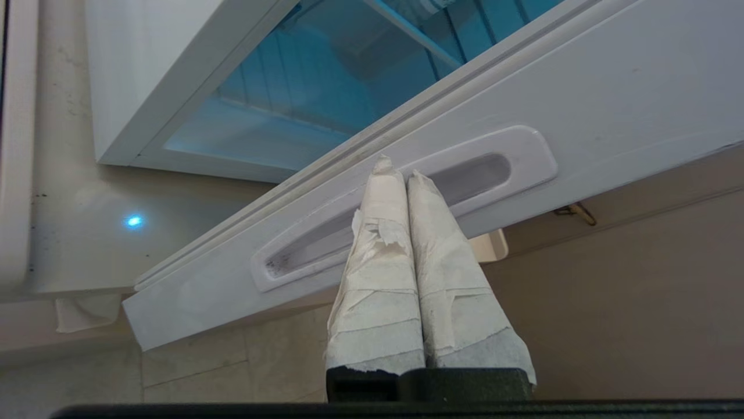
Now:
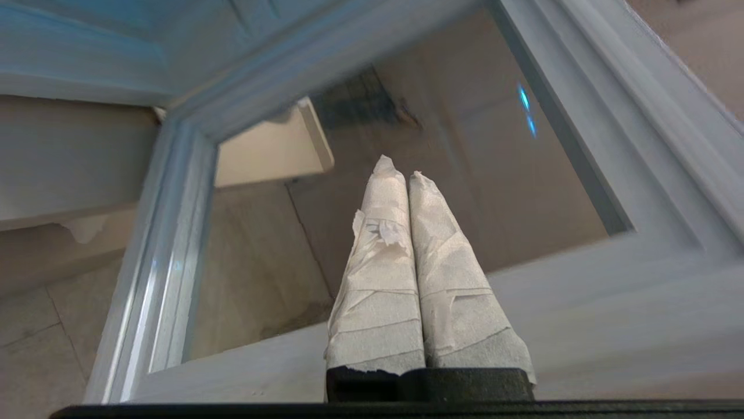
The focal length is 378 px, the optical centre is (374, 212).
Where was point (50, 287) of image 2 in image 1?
[245, 328]
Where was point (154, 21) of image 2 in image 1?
[377, 125]
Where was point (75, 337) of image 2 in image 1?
[255, 376]
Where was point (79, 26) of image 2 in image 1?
[333, 133]
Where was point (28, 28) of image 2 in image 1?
[307, 137]
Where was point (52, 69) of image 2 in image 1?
[315, 165]
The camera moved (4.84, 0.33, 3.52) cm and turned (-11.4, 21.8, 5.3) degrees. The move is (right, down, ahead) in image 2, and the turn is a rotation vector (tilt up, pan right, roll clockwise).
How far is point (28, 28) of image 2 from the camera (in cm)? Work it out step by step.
In image 1: (307, 137)
Lens distortion: small
Without the rotation = (307, 137) rotated by (11.4, -21.8, -5.3) degrees = (115, 49)
Shift in x = 115 − 28 = 87 px
Pixels from centre = 115 − 374 = -259 px
Depth = (focal length × move right − pixels from centre × move ahead) / shift = (378 × 4.84 − (-259) × 3.52) / 87 = (1829.52 − (-911.68)) / 87 = 2741.2 / 87 = 31.5 cm
